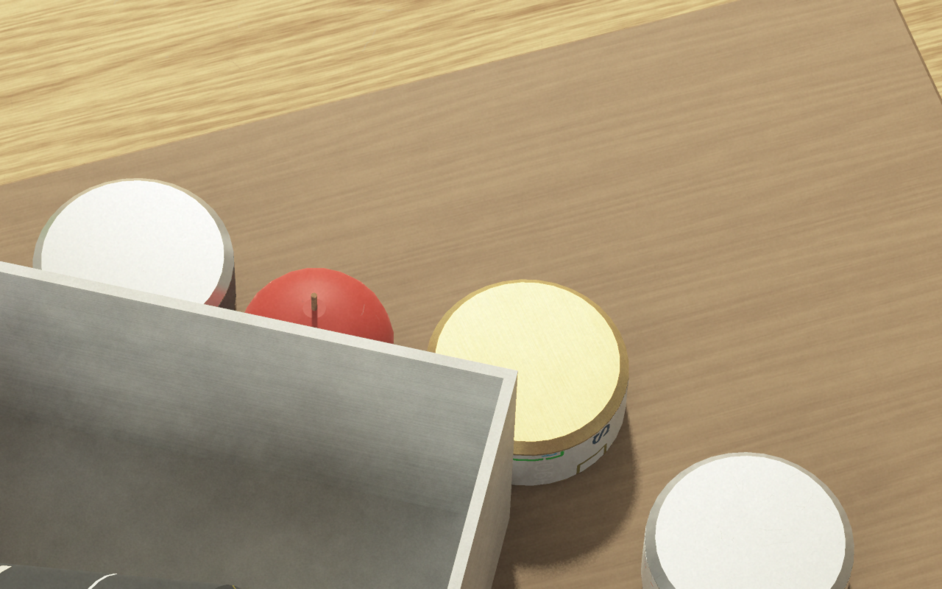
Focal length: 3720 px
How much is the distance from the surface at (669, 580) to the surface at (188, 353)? ~0.21 meters
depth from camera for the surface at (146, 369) ~1.50 meters
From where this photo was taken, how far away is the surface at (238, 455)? ~1.55 meters
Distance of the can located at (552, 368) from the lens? ~1.54 meters
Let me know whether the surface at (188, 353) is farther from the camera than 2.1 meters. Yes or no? no
